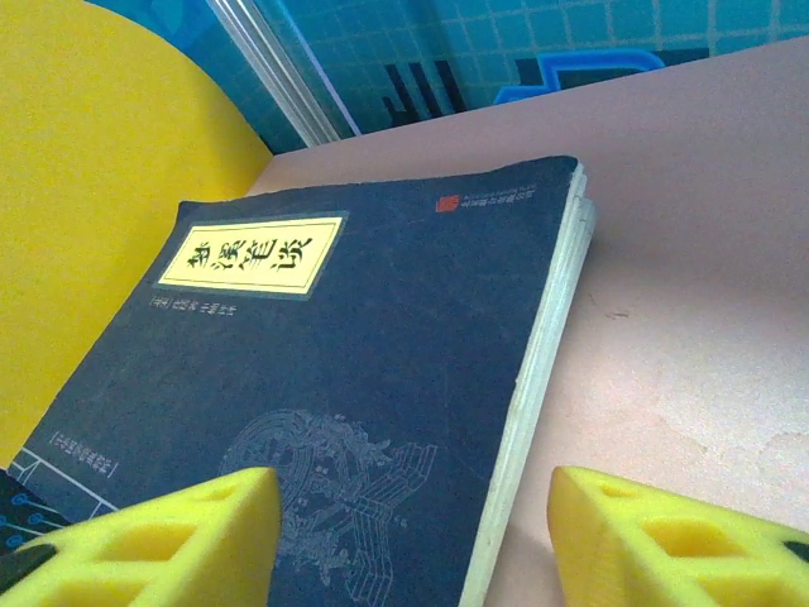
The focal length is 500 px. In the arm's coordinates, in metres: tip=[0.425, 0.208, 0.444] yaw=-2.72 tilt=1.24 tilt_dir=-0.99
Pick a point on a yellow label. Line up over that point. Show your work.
Yellow label: pixel (276, 256)
Where the gripper would land: (432, 509)
Error right in the image ≈ -0.053 m
Error up in the image ≈ 0.095 m
Image right, in the arm's axes = (cos(yaw), sin(yaw)) = (cos(-2.72), sin(-2.72)) = (-0.912, -0.409)
Image up, in the arm's axes = (-sin(yaw), cos(yaw)) = (0.409, -0.912)
Move = error right · image right + error up · image up = -0.053 · (-0.912, -0.409) + 0.095 · (0.409, -0.912) = (0.087, -0.065) m
New position = tip + move = (0.425, 0.208) + (0.087, -0.065) = (0.512, 0.143) m
Length of the move = √(0.087² + (-0.065)²) = 0.109 m
Lined up already (within 0.02 m)? 0.109 ≥ 0.02, so no
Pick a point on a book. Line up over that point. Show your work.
Book: pixel (352, 338)
Where the gripper would land: (432, 509)
Error right in the image ≈ -0.021 m
Error up in the image ≈ 0.049 m
Image right, in the arm's axes = (cos(yaw), sin(yaw)) = (cos(-2.72), sin(-2.72)) = (-0.912, -0.409)
Image up, in the arm's axes = (-sin(yaw), cos(yaw)) = (0.409, -0.912)
Move = error right · image right + error up · image up = -0.021 · (-0.912, -0.409) + 0.049 · (0.409, -0.912) = (0.039, -0.036) m
New position = tip + move = (0.425, 0.208) + (0.039, -0.036) = (0.464, 0.172) m
Length of the move = √(0.039² + (-0.036)²) = 0.053 m
Lined up already (within 0.02 m)? 0.053 ≥ 0.02, so no
